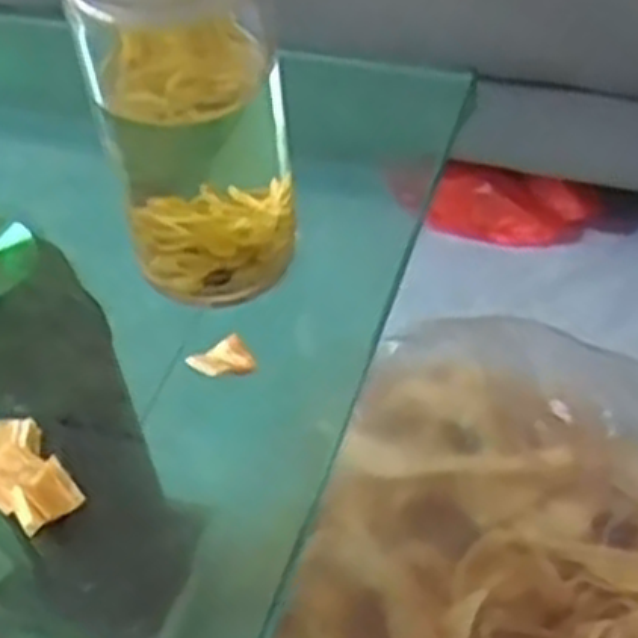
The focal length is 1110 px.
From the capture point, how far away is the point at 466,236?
108.4cm

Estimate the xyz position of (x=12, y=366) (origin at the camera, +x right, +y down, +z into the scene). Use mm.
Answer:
(-139, 22, 504)

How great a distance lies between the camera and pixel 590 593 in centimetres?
75.3

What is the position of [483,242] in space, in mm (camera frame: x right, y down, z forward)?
(155, -71, 1068)

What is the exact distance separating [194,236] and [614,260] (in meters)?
0.686

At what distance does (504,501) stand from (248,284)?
1.276 feet

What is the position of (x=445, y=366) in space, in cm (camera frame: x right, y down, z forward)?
(9.7, 3.7, 85.7)

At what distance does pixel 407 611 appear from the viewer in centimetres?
67.3

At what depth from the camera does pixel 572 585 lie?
75.5cm

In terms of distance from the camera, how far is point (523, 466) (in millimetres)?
765

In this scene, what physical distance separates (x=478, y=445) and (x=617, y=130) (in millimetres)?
301

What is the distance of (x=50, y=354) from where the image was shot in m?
0.511

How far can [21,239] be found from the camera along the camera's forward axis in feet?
1.639

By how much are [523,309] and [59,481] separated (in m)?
0.663

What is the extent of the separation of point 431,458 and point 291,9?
368 millimetres

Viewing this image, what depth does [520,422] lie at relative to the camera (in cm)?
79.8

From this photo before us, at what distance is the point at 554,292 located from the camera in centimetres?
101.7
